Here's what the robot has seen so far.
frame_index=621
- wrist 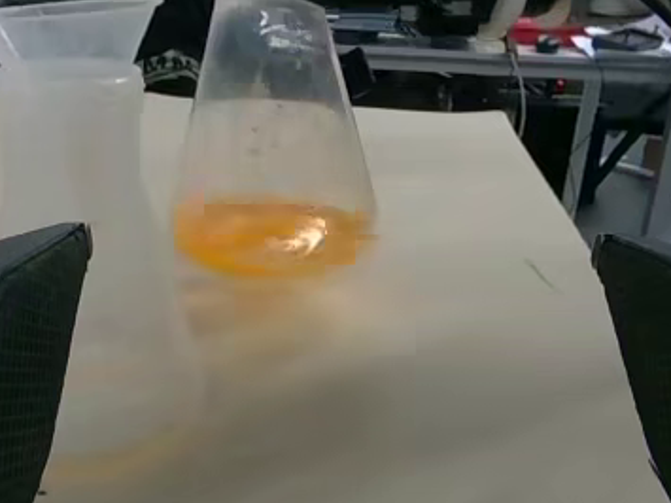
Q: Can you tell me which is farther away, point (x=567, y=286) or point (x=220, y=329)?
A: It's point (x=567, y=286).
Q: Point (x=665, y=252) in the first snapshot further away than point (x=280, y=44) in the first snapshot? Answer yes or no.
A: no
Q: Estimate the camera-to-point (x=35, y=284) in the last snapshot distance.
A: Its depth is about 8 centimetres.
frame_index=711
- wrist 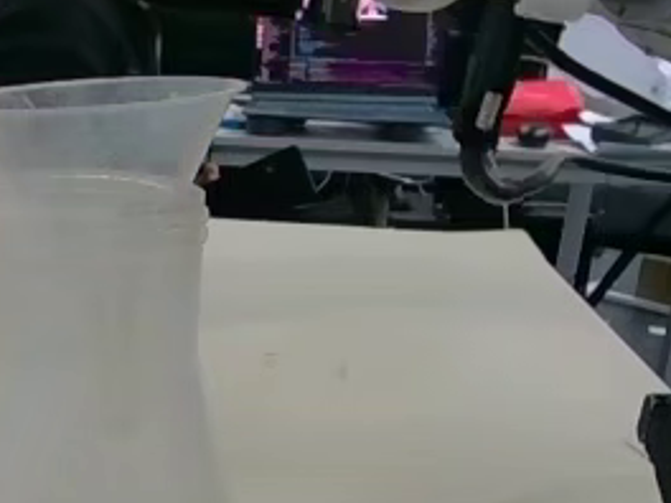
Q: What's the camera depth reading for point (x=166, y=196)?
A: About 17 centimetres from the camera.
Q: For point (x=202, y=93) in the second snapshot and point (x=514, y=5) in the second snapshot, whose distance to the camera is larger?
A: Point (x=514, y=5) in the second snapshot, by depth.
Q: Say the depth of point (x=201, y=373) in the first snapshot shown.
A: Estimated at 30 centimetres.
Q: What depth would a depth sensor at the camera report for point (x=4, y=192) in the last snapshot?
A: I'd say 16 centimetres.
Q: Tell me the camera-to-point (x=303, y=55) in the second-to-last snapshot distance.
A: Approximately 34 centimetres.
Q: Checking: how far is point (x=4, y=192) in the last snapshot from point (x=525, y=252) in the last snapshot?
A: Straight line: 57 centimetres.
